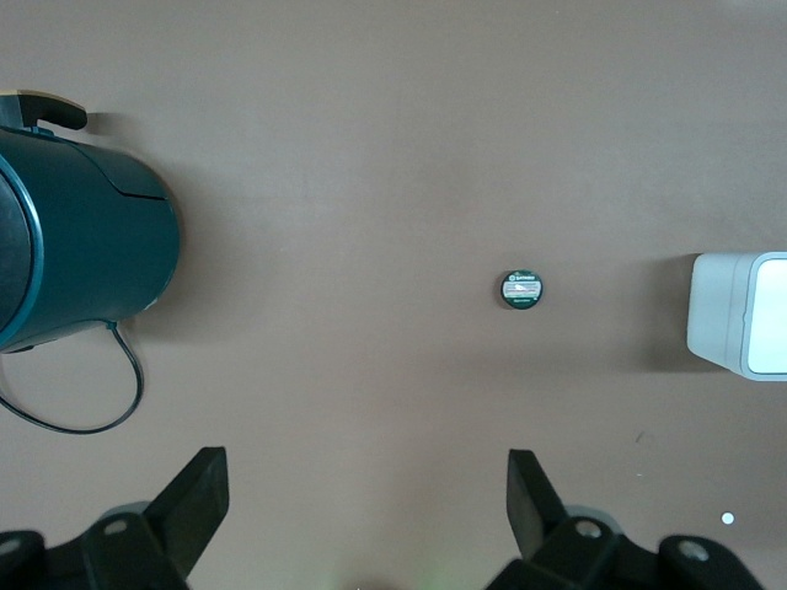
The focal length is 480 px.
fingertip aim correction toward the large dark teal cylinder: 11.2 in to the left; 3.4 in up
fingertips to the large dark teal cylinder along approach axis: 10.8 in
